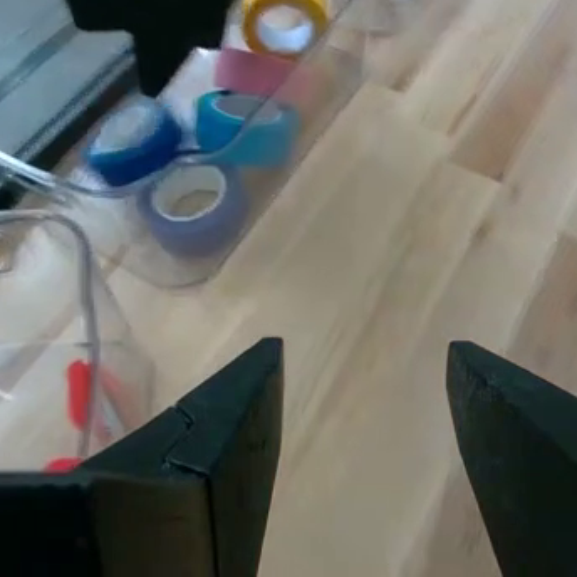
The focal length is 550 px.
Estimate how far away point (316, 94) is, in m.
0.395
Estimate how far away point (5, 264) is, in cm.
34.1
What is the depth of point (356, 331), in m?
0.302
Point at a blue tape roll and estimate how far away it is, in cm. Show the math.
Location: (260, 150)
Opposite edges: (197, 126), (297, 132)
Span in the image = sqrt((297 - 197)**2 + (132 - 126)**2) = 100 px
Physical span ~ 6.2 cm
Distance from the camera = focal length * physical span / span in the image = 550 * 6.2 / 100 = 34.1 cm
